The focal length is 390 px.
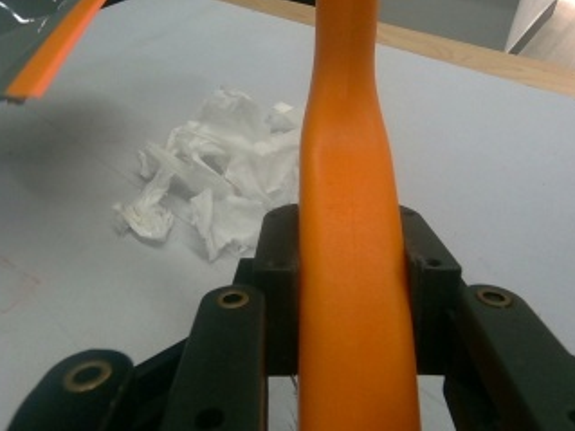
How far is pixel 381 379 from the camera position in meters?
0.069

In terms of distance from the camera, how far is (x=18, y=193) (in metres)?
0.297

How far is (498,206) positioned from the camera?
0.250 m

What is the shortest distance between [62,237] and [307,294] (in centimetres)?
23.9

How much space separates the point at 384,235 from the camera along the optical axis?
0.275ft

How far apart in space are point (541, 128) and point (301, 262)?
1.005ft

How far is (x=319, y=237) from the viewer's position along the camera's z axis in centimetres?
8.5

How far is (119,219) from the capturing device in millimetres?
258

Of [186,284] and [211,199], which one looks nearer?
[186,284]

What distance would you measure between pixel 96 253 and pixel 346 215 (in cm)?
21.3

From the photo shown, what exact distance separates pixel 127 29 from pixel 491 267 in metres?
0.500

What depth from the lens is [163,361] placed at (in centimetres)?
6.7

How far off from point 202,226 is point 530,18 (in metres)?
1.997

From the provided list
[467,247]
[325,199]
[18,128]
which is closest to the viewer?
[325,199]

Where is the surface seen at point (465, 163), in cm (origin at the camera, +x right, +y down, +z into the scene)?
(13.1, -3.9, 28.2)

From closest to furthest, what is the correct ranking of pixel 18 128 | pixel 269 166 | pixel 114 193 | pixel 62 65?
pixel 269 166
pixel 114 193
pixel 18 128
pixel 62 65

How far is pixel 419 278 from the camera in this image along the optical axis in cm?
7.4

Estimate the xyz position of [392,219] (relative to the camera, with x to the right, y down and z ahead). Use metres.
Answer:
(0.023, 0.001, 0.087)

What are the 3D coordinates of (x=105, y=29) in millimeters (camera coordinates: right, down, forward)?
(-230, -236, 503)

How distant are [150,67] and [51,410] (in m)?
0.432

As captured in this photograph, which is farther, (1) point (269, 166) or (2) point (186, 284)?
(1) point (269, 166)

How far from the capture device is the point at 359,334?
0.073 metres

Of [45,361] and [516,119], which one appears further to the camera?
[516,119]
